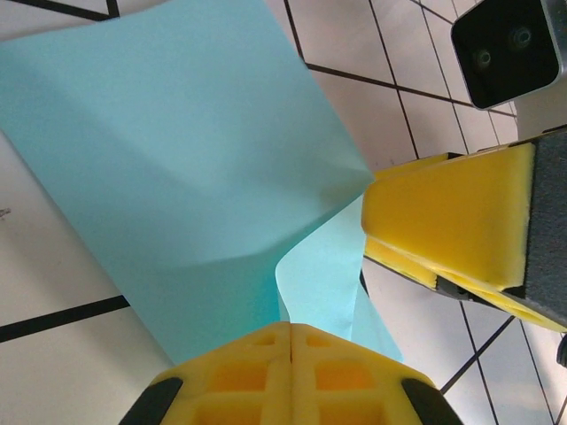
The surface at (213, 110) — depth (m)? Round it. 0.15 m
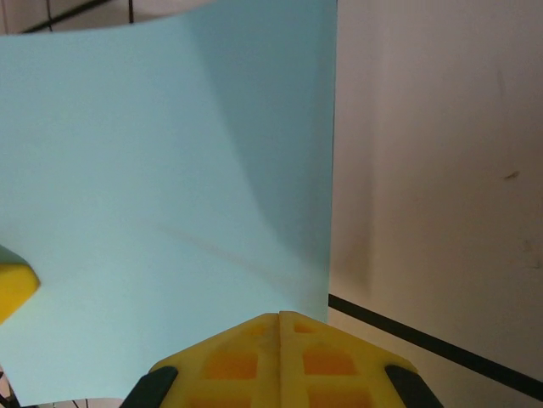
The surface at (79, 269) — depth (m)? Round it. 0.17 m
